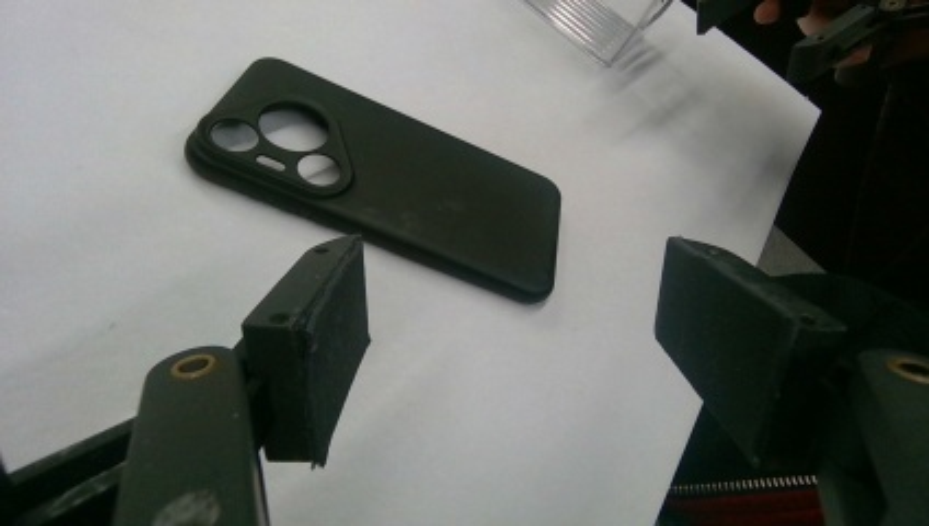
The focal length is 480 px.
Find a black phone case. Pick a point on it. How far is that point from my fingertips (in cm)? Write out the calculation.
Where the fingertips would meet: at (507, 271), depth ≈ 11.2 cm
Black phone case: at (437, 200), depth ≈ 21.6 cm
Forward = object depth - fingertip depth = 21.6 - 11.2 = 10.4 cm
Right of the fingertips ≈ -2.2 cm
Down from the fingertips ≈ -3.1 cm
Straight-line distance = √(forward² + right² + down²) = √(10.4² + (-2.2)² + (-3.1)²) = 11.1 cm
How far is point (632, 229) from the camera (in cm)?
27.6
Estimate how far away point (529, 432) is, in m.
0.186
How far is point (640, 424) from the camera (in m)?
0.208
